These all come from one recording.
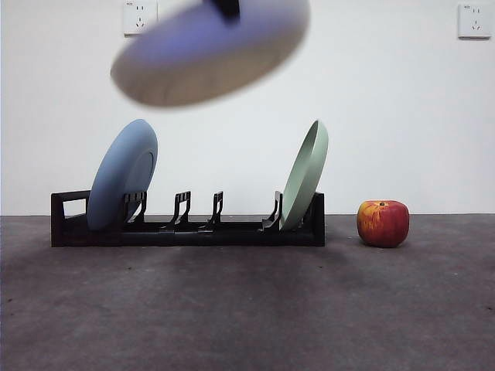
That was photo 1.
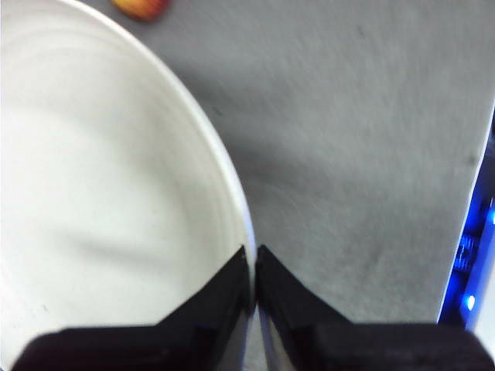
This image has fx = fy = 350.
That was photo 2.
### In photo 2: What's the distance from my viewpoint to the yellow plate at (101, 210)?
I'd say 16.2 centimetres.

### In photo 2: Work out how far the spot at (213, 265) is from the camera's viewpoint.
About 14.3 centimetres.

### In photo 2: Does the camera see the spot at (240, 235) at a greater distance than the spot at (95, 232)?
No

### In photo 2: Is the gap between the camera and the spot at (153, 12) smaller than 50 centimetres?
Yes

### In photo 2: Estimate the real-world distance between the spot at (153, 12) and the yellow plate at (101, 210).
The distance is about 32.9 centimetres.

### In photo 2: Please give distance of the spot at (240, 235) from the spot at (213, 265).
Roughly 2.6 centimetres.

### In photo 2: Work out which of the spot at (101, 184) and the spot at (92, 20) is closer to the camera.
Looks like the spot at (92, 20).

